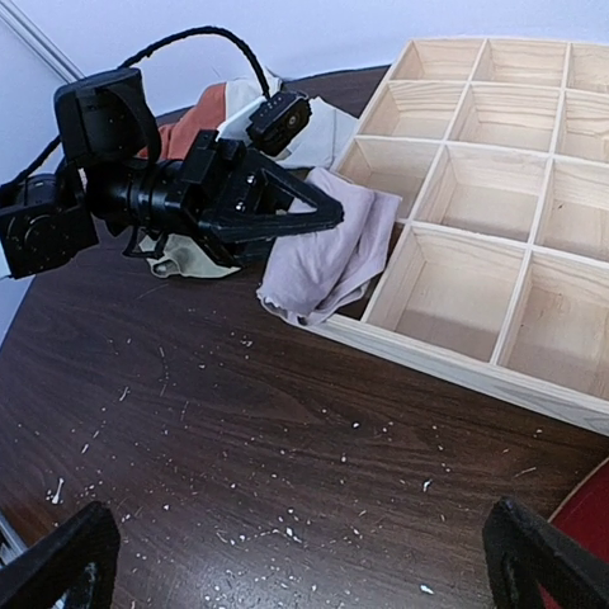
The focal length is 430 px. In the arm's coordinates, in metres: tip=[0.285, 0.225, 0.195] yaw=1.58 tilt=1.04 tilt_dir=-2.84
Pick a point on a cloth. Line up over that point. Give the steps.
Cloth: at (321, 272)
Spot straight below the gripper: (436, 531)
Offset right in the picture ~ -0.036 m
Offset up in the picture ~ 0.159 m
Picture right, in the arm's axes = (cos(yaw), sin(yaw)) = (cos(1.58), sin(1.58)) = (-0.009, 1.000)
Picture up, in the arm's axes = (-sin(yaw), cos(yaw)) = (-1.000, -0.009)
Move = offset right * picture right + offset up * picture up = -0.036 * (-0.009, 1.000) + 0.159 * (-1.000, -0.009) = (-0.159, -0.037) m
Goal = tip + move = (0.285, 0.225) + (-0.159, -0.037) = (0.126, 0.188) m
Distance to move = sqrt((-0.159)**2 + (-0.037)**2) = 0.163 m
Lined up already (within 0.02 m)? 0.163 >= 0.02, so no
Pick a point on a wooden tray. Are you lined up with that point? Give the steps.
Wooden tray: at (522, 151)
Spot straight below the gripper: (436, 531)
Offset right in the picture ~ 0.119 m
Offset up in the picture ~ 0.230 m
Picture right, in the arm's axes = (cos(yaw), sin(yaw)) = (cos(1.58), sin(1.58)) = (-0.009, 1.000)
Picture up, in the arm's axes = (-sin(yaw), cos(yaw)) = (-1.000, -0.009)
Move = offset right * picture right + offset up * picture up = 0.119 * (-0.009, 1.000) + 0.230 * (-1.000, -0.009) = (-0.231, 0.117) m
Goal = tip + move = (0.285, 0.225) + (-0.231, 0.117) = (0.054, 0.342) m
Distance to move = sqrt((-0.231)**2 + 0.117**2) = 0.259 m
Lined up (within 0.02 m)? 0.259 >= 0.02, so no
